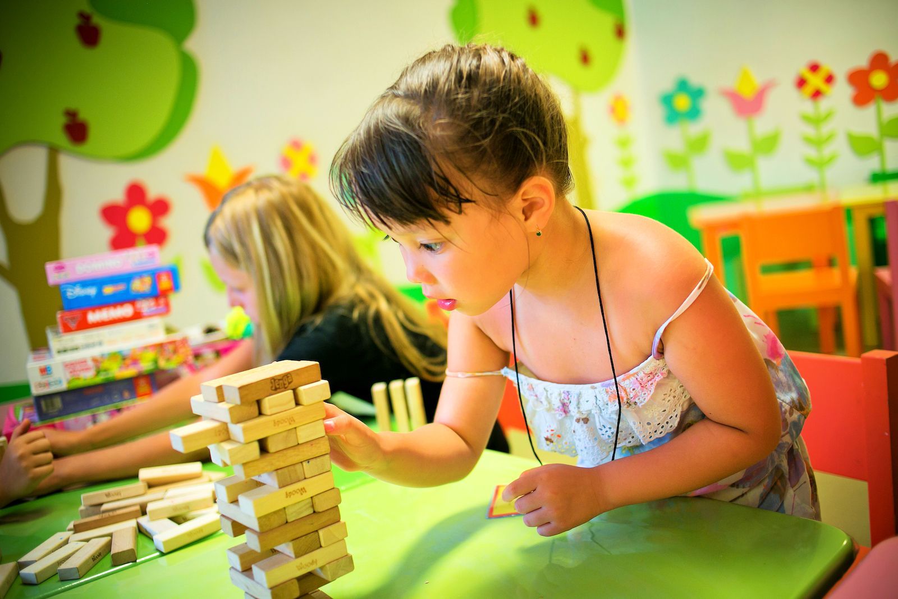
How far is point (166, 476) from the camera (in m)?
1.10
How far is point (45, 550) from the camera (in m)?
0.89
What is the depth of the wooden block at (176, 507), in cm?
95.8
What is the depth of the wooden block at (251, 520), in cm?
60.0
